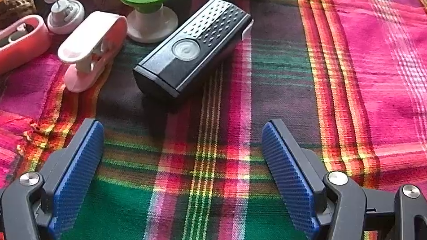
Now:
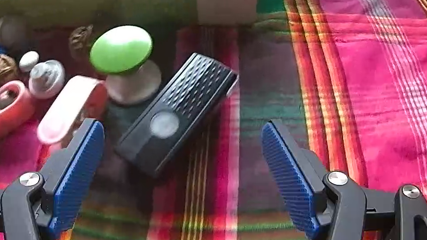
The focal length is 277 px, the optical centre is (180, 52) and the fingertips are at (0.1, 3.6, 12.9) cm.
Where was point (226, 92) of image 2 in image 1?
[242, 31]
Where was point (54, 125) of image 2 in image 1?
[73, 48]
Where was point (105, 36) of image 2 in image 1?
out of view
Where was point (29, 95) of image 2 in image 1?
[46, 29]
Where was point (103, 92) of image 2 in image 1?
[123, 27]
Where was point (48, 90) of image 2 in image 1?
[66, 25]
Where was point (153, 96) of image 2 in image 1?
[172, 32]
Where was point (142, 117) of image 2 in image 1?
[163, 45]
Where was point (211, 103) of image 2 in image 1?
[228, 37]
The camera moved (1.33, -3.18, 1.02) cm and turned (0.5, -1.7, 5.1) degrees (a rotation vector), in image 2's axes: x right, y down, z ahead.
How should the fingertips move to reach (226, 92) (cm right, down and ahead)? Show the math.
Match in image 1: (242, 31)
Lens distortion: small
With the camera's turn undone = (242, 31) rotated by (-0.5, 1.7, -5.1) degrees = (249, 27)
Disparity in y = 27 − 92 = -65 px
Pixels from centre = 27 − 52 = -25 px
Depth = (focal length × move down − pixels from centre × move ahead) ÷ disparity = (277 × (-3.18) − (-25) × 1.02) ÷ (-65) = (-880.86 − (-25.5)) ÷ (-65) = -855.36 ÷ (-65) = 13.2 cm
Right of the camera = (x − centre x) × depth ÷ focal length = (226 − 180) × 13.2 ÷ 277 = 2.2 cm
Down from the camera = (y − centre y) × depth ÷ focal length = (92 − 52) × 13.2 ÷ 277 = 1.9 cm
From the fingertips = (right, down, depth) − fingertips = (2.2, 1.9, 13.2) − (0.1, 3.6, 12.9) = (2.1, -1.7, 0.3) cm
Between the fingers? maybe
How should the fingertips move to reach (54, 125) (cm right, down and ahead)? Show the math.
Match in image 1: (73, 48)
Lens distortion: too large to triangulate
Depth by eye ≈ 11.9 cm
Right of the camera ≈ -6.0 cm
Down from the camera ≈ 3.5 cm
From the fingertips = (right, down, depth) − fingertips = (-6.0, 3.5, 11.9) − (0.1, 3.6, 12.9) = (-6.1, -0.1, -1.0) cm
Between the fingers? no
